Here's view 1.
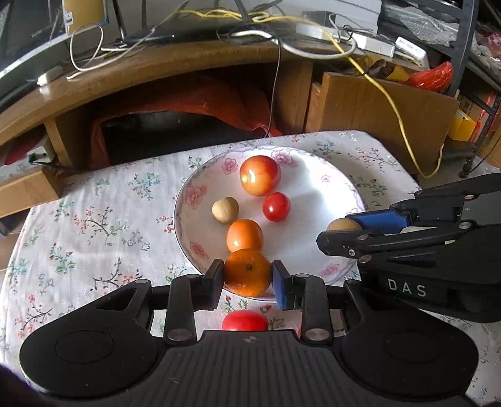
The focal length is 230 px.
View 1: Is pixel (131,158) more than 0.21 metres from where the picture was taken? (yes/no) yes
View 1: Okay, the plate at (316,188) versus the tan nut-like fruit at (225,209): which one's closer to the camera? tan nut-like fruit
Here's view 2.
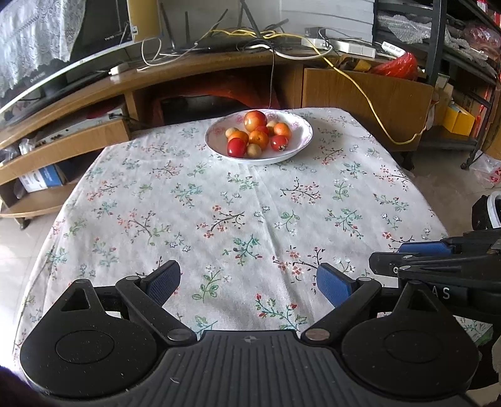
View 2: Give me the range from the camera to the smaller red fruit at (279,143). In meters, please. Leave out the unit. 0.352
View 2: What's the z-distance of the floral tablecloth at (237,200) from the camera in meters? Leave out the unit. 0.306
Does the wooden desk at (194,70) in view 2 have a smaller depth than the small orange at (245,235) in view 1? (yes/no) no
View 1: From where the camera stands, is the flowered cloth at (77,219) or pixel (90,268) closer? pixel (90,268)
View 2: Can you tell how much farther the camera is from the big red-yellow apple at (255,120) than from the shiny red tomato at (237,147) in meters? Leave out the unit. 0.051
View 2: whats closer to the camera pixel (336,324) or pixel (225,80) pixel (336,324)
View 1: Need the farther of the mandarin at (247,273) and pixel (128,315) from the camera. mandarin at (247,273)
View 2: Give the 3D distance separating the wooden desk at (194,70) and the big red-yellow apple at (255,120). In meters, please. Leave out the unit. 0.186
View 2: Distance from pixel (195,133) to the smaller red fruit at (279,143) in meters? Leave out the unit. 0.196
